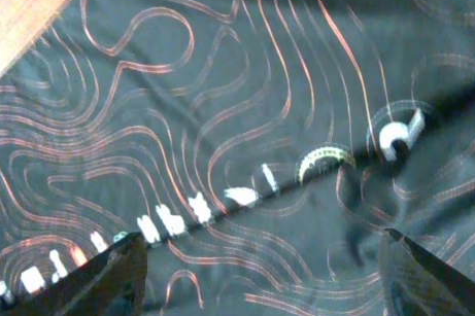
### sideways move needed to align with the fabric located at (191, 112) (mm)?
Left: 49 millimetres.

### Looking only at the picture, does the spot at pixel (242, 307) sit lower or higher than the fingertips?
Lower.

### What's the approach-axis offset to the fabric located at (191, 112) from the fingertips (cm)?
14.9 centimetres.

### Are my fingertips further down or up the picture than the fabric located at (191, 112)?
Down.

